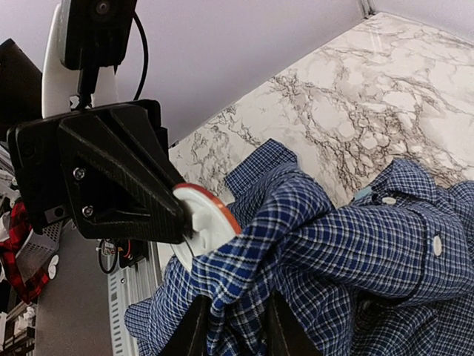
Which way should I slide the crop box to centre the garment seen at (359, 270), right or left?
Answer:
Right.
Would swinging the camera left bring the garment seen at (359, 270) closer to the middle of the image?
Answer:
No.
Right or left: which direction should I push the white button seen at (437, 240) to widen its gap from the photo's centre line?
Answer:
Right.
